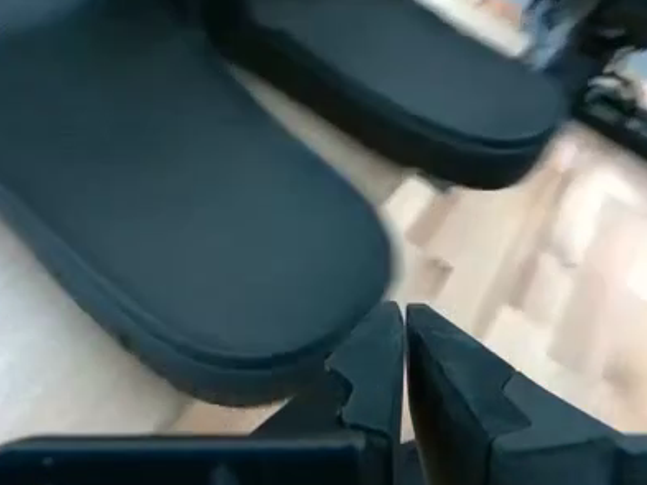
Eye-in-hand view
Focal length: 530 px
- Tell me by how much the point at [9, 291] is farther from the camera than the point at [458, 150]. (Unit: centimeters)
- 9.7 centimeters.
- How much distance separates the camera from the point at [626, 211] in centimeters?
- 52.4 centimeters.
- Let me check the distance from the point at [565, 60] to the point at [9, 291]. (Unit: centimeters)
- 50.9 centimeters.
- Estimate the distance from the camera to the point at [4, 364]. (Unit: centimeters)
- 29.6 centimeters.
